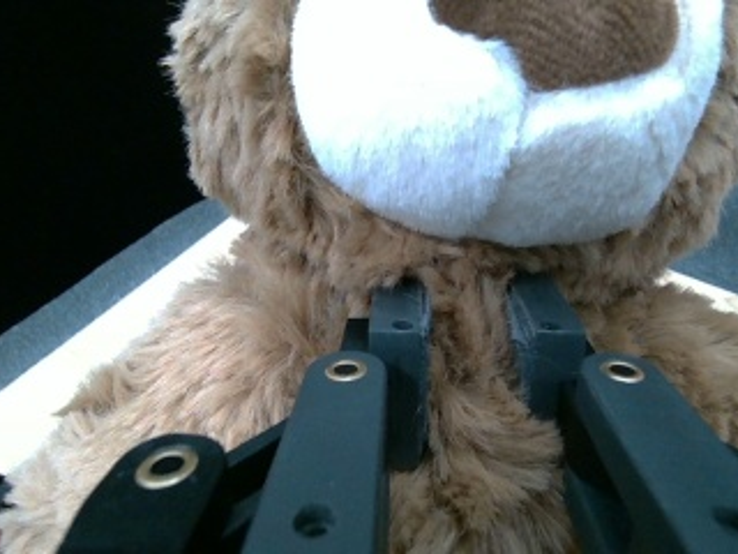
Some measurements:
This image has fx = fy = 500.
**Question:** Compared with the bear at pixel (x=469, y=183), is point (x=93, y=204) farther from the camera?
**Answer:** yep

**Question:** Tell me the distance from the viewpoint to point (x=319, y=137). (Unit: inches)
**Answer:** about 3.5 inches

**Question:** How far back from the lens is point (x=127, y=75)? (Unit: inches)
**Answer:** about 39.6 inches

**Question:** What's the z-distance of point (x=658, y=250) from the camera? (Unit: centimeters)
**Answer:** about 10.3 centimeters

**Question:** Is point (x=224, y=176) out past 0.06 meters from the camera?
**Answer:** yep

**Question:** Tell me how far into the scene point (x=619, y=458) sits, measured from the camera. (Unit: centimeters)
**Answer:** about 6.0 centimeters

